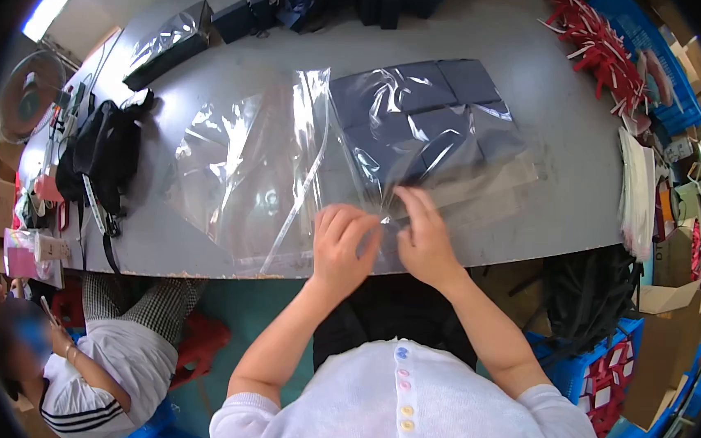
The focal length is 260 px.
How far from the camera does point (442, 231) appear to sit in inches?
12.18

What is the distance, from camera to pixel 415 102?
0.335m

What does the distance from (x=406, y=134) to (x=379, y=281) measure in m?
0.234

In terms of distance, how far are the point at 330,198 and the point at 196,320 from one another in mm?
896

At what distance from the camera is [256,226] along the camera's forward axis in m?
0.395

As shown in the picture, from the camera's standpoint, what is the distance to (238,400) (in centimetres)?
23.8

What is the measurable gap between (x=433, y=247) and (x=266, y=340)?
0.260 m

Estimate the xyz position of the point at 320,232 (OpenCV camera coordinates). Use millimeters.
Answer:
(-35, 16, 299)

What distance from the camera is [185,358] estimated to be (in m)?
0.806

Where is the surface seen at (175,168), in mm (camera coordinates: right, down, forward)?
(-361, -107, 426)

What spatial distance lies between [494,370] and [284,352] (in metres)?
0.320

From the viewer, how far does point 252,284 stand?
1071mm

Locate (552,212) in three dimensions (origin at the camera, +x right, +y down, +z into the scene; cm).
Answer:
(39.2, -1.8, 38.1)

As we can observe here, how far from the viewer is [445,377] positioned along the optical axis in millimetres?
225

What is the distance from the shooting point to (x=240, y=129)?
420 millimetres

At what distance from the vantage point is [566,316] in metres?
0.430
